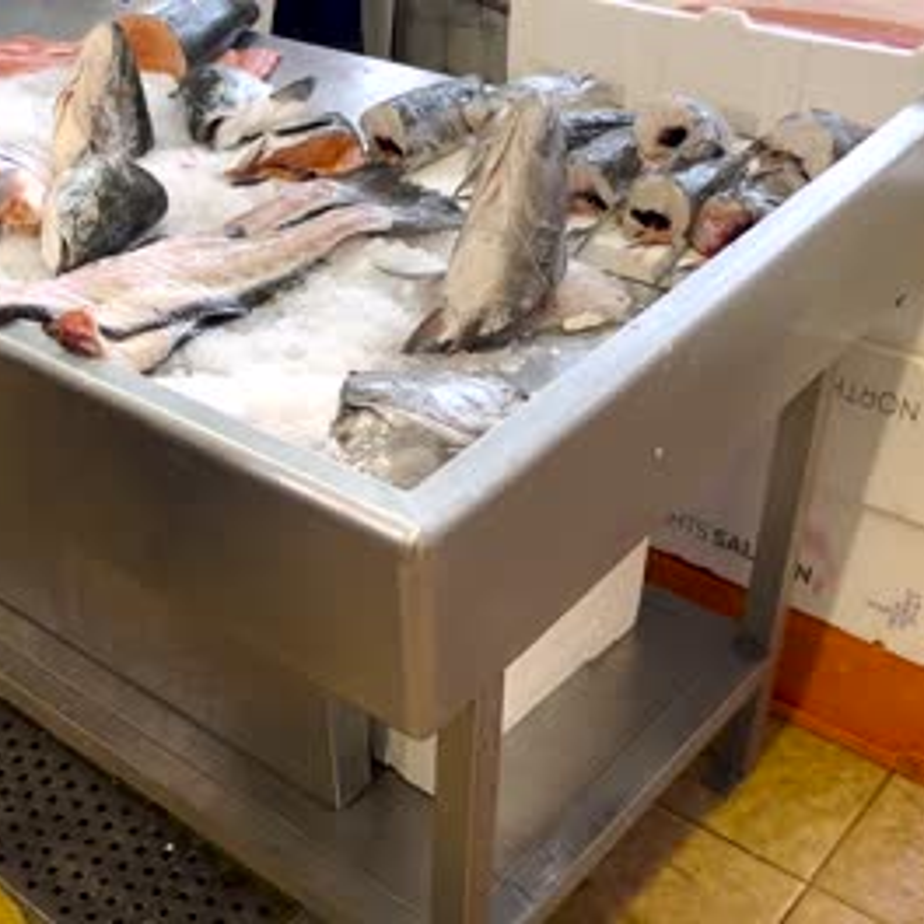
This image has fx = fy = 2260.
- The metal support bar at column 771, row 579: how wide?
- 0.05m
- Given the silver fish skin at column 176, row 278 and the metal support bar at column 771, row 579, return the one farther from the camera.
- the metal support bar
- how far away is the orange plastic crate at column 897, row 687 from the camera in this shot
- 3.35m
